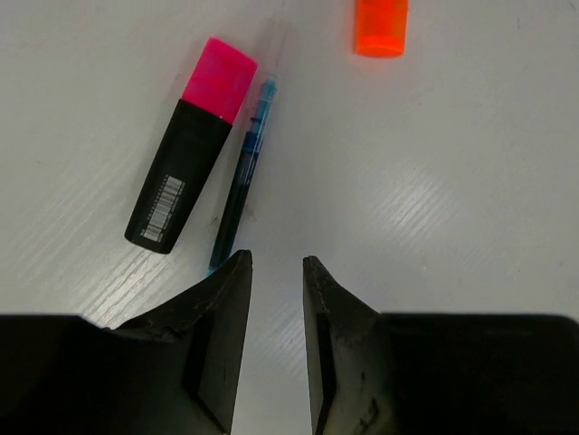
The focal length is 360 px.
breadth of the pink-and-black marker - 2.6 centimetres
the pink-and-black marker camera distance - 16.4 centimetres
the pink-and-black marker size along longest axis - 10.4 centimetres
